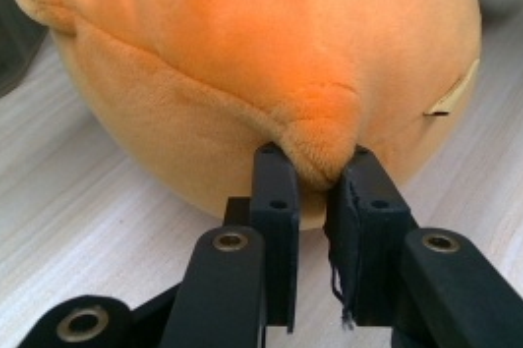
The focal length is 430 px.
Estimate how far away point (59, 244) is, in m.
0.16
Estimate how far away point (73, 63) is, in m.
0.13
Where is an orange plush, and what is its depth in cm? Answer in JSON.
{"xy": [254, 32], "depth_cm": 11.0}
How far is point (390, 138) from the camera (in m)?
0.12
